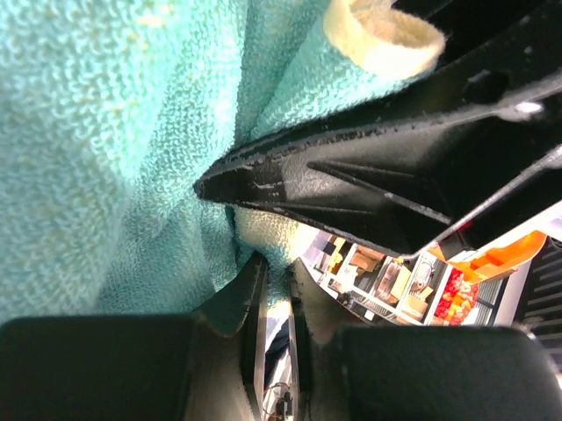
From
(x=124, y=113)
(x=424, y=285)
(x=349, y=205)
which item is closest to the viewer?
(x=124, y=113)

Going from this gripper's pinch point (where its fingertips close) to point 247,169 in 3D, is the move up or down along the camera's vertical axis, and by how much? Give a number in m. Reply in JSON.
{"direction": "up", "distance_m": 0.032}

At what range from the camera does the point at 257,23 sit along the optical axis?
0.286ft

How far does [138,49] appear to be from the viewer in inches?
2.58

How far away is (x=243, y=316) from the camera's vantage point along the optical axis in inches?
3.08

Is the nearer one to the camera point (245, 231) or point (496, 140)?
point (496, 140)

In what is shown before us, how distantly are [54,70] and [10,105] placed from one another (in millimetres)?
10

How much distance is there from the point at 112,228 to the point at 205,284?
3.9cm

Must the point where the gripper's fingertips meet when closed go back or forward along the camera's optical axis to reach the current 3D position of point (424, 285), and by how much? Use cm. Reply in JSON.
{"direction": "forward", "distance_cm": 291.0}

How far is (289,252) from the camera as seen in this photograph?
12.7cm

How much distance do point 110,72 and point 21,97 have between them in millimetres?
16

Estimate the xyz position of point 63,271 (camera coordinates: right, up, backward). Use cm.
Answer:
(-5.4, -1.4, -8.3)

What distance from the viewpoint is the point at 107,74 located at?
6.6 centimetres

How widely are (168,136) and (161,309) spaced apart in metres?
0.055

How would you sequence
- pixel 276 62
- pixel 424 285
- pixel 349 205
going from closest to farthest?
pixel 276 62, pixel 349 205, pixel 424 285

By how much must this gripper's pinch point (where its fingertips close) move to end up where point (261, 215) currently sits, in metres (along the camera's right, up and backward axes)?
(-0.005, 0.019, 0.029)

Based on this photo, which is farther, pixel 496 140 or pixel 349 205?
pixel 349 205

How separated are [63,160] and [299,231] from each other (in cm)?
7.5

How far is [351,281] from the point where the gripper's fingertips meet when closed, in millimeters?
2962

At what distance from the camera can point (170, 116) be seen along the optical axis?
0.086 meters

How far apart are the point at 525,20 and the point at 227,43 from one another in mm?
66

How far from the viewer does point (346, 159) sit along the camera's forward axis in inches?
3.88

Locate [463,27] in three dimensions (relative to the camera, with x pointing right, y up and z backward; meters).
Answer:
(0.048, 0.049, -0.090)

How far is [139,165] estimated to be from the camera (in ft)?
0.280

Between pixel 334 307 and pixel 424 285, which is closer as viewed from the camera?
pixel 334 307

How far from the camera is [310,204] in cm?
11.4

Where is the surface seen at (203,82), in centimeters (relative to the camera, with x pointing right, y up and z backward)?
(-1.9, 3.3, -8.4)
